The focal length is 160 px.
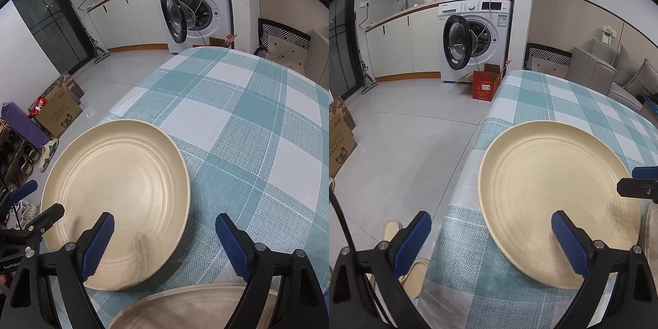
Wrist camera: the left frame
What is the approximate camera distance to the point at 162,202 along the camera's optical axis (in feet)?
0.49

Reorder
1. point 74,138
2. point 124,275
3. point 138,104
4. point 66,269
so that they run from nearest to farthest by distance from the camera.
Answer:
point 66,269, point 124,275, point 138,104, point 74,138

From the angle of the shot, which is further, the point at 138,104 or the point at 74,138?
the point at 74,138

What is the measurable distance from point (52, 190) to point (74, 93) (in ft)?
4.59

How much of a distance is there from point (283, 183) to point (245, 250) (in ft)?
0.37

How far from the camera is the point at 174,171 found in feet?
0.49

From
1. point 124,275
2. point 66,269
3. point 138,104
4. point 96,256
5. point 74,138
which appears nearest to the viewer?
point 66,269

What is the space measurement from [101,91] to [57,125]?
499mm

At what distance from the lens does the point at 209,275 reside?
0.11m

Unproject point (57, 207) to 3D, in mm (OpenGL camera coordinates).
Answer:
(-121, -46, -140)

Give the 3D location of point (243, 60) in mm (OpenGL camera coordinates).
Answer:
(174, 237, -258)

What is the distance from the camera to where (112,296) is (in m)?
0.12

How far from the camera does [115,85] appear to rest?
1190 millimetres

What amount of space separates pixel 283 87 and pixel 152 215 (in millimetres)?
312

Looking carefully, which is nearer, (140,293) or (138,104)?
(140,293)

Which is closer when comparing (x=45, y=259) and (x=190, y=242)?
(x=45, y=259)

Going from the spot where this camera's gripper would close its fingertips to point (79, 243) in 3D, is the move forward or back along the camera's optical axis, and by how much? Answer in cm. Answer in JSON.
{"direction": "back", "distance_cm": 5.6}

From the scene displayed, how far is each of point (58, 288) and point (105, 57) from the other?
2.46 meters

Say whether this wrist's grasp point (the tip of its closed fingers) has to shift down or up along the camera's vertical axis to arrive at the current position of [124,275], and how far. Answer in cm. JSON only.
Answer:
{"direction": "down", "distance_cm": 5.7}

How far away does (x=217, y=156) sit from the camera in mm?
167

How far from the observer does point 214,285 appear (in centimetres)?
8.4

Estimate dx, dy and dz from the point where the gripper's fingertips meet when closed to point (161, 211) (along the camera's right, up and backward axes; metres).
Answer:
(-0.004, -0.001, -0.022)

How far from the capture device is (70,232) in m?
0.16

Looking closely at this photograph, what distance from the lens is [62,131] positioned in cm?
103.5

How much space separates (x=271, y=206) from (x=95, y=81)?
5.853ft

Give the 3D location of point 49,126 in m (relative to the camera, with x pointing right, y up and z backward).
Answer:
(-0.874, 0.312, -0.918)

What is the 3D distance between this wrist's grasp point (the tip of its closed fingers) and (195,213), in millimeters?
34
